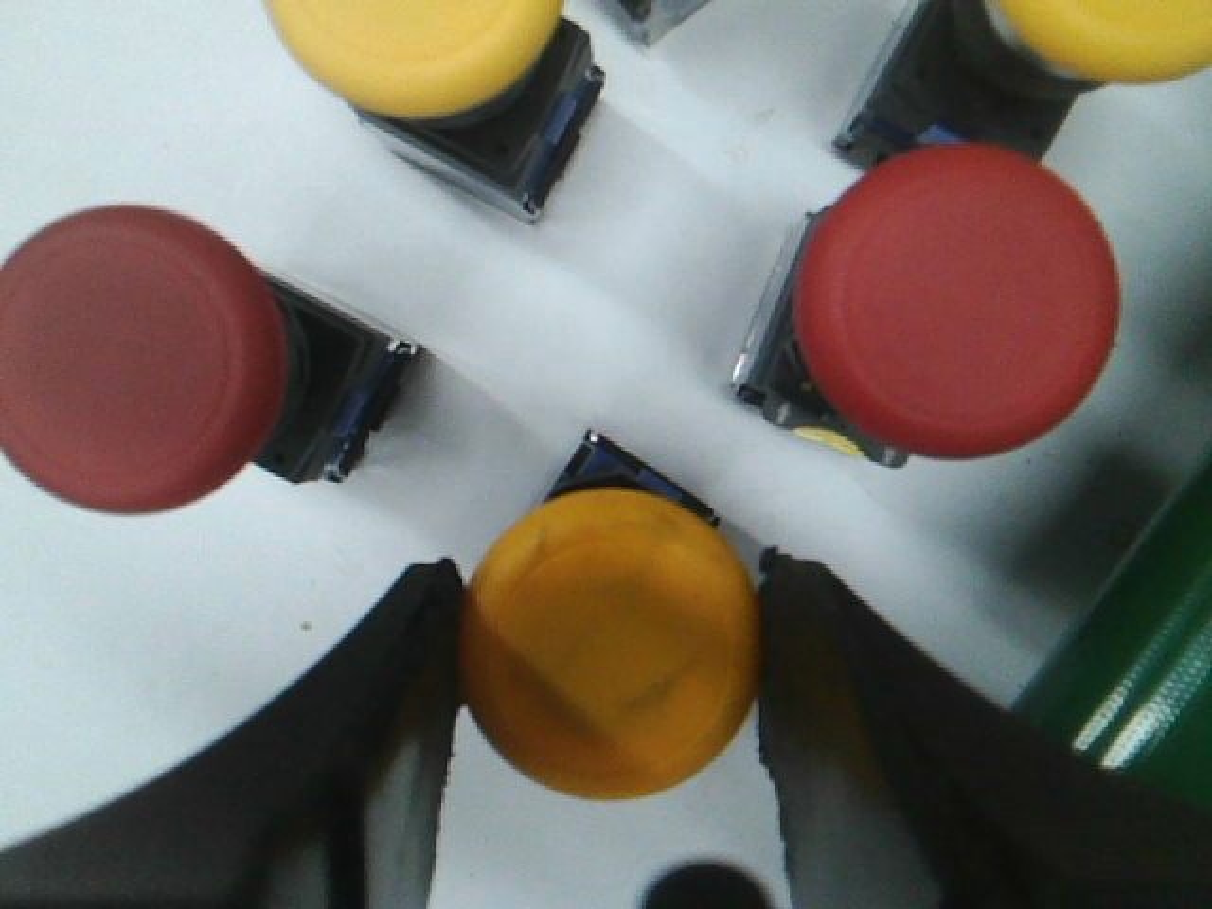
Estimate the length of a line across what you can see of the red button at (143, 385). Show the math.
True size ≈ 3.6 cm
Endpoints: (143, 209), (143, 510)
Size in pixels = 510 - 209 = 301 px
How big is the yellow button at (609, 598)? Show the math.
True size ≈ 3.7 cm
Endpoints: (609, 489), (609, 798)
Size in pixels = 798 - 489 = 309 px
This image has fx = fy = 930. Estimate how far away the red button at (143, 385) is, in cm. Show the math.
Depth = focal length * true size / size in pixels = 930 * 3.6 / 301 = 11.1 cm
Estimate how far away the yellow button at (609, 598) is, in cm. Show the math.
Depth = focal length * true size / size in pixels = 930 * 3.7 / 309 = 11.1 cm
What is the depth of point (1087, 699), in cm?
12.2
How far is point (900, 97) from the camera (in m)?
0.152
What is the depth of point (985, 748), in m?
0.075
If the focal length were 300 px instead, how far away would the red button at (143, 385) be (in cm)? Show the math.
Depth = focal length * true size / size in pixels = 300 * 3.6 / 301 = 3.6 cm
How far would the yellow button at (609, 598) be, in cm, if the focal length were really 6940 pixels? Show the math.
Depth = focal length * true size / size in pixels = 6940 * 3.7 / 309 = 83.1 cm
